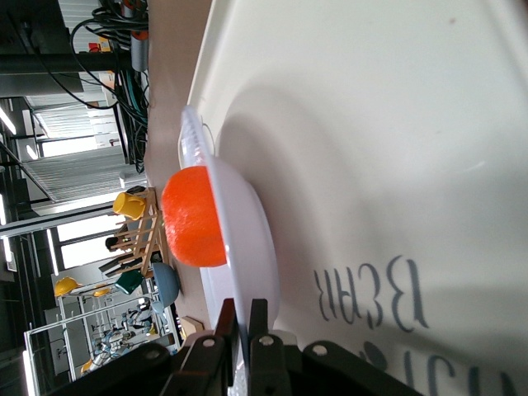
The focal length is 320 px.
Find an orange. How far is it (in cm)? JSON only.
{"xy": [195, 241], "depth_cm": 20.9}
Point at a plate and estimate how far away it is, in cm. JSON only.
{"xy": [246, 234], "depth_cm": 17.4}
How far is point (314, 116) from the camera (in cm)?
15.3
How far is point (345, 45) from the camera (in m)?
0.124
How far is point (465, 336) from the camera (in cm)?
10.3
